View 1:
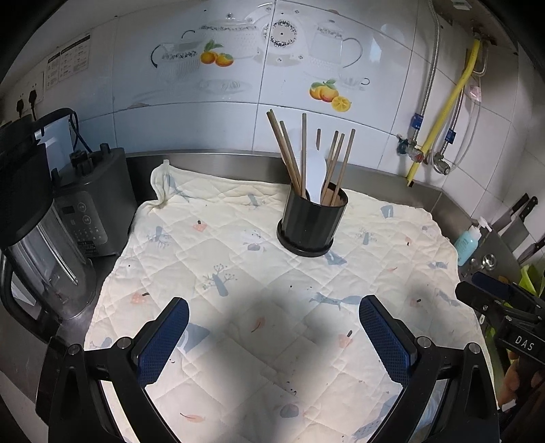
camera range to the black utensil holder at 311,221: 0.33 metres.
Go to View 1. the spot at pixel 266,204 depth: 0.47 metres.
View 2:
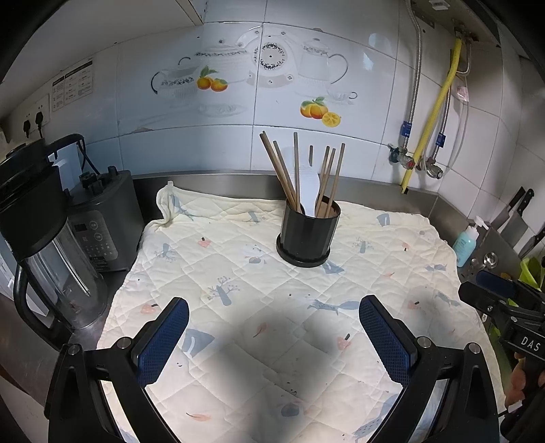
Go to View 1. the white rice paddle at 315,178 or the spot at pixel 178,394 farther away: The white rice paddle at 315,178.
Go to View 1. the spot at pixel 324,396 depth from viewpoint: 0.20 metres.
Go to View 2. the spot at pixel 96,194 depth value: 0.26 metres.
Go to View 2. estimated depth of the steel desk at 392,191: 0.53 metres.
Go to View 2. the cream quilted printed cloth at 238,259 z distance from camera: 0.39 metres.
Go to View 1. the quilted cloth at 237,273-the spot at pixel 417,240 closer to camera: The quilted cloth at 237,273.
